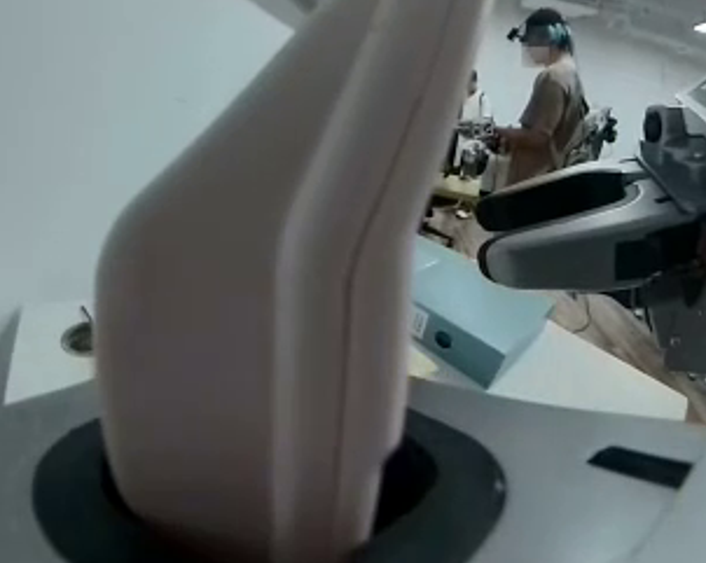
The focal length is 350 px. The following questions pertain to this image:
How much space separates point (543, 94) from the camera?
1.341 metres

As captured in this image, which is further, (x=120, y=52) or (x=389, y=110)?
(x=120, y=52)

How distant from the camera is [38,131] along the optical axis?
311 mm

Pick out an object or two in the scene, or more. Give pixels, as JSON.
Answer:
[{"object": "calculator", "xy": [305, 286]}]

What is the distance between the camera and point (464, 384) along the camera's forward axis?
481mm

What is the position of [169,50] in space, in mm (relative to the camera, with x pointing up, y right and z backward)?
(431, -335, -506)

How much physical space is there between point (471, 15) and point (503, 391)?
1.645 feet

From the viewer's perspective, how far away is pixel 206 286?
51mm

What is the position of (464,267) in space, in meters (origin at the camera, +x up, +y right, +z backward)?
(0.021, 0.202, -0.665)

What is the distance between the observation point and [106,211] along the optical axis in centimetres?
50.1

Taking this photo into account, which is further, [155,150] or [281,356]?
[155,150]

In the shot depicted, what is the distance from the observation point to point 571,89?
1.310 m

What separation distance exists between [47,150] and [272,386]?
0.516 metres

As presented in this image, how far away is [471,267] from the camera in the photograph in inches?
26.48

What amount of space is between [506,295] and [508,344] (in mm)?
144

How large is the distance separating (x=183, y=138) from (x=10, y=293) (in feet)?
1.557

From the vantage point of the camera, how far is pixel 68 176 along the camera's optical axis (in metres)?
0.391
